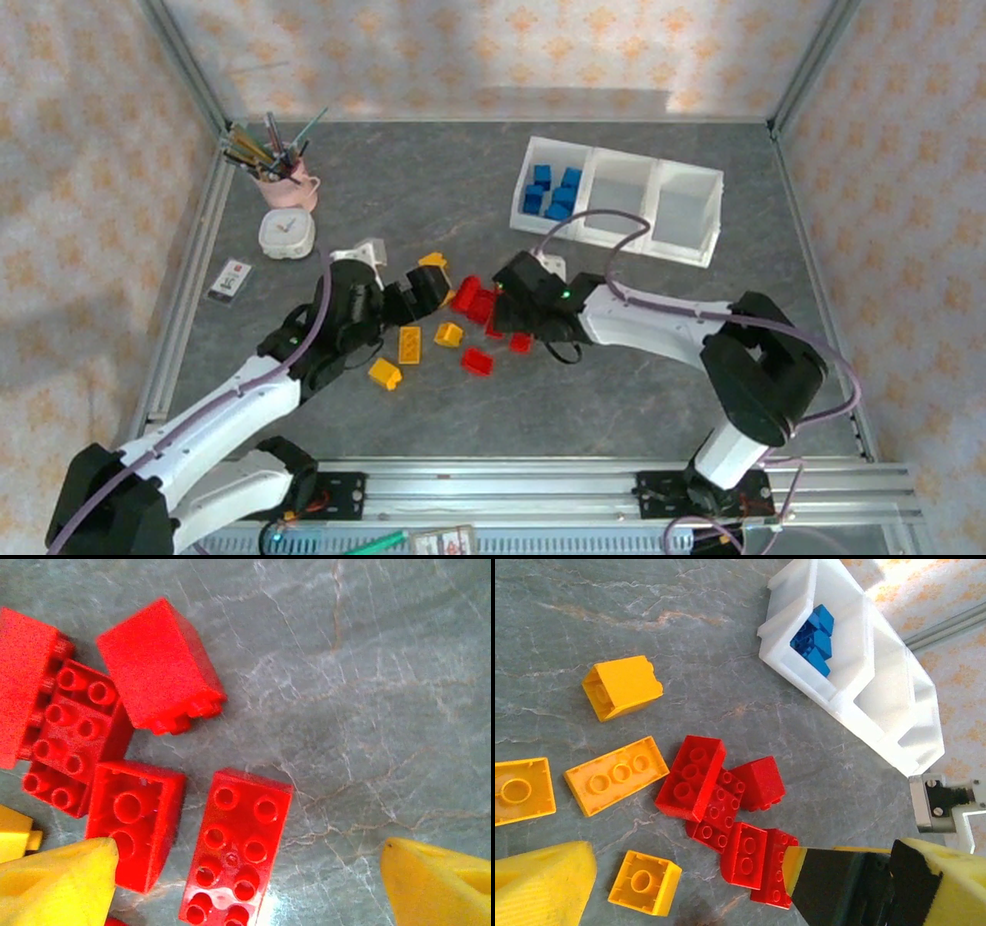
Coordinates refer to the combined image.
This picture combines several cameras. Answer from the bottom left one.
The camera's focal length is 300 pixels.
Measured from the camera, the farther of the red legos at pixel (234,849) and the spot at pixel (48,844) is the spot at pixel (48,844).
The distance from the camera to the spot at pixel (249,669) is 13.4 cm.
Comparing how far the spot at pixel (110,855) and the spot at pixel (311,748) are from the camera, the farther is the spot at pixel (311,748).
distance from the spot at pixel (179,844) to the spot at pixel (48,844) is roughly 7.3 cm
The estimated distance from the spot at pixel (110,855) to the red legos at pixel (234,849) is 4.5 cm.
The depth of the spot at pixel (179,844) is 14.1 cm.
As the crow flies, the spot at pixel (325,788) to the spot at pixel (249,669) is 6.2 cm.
